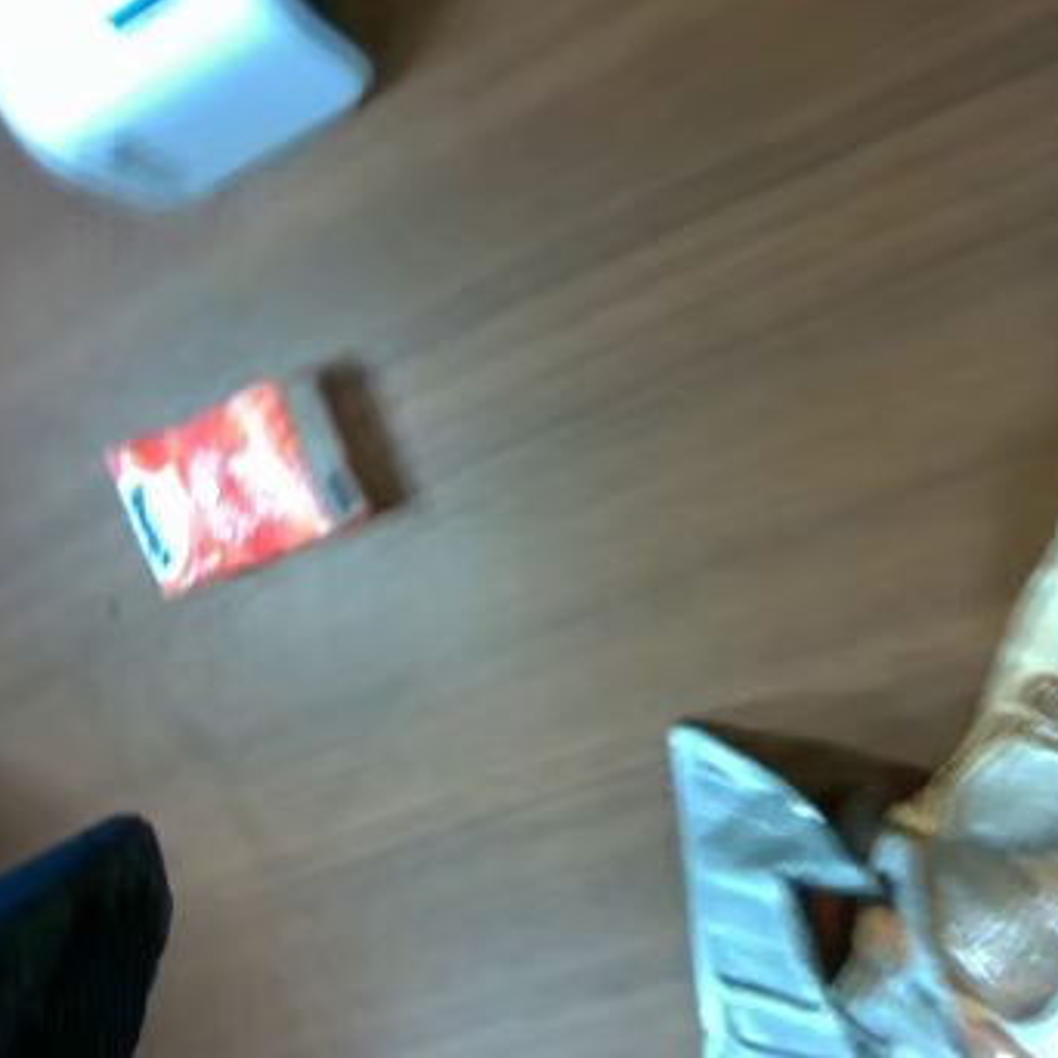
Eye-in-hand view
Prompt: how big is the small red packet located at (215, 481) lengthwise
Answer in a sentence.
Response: Based on the photo, the length of the small red packet located at (215, 481) is estimated at 2.9 inches.

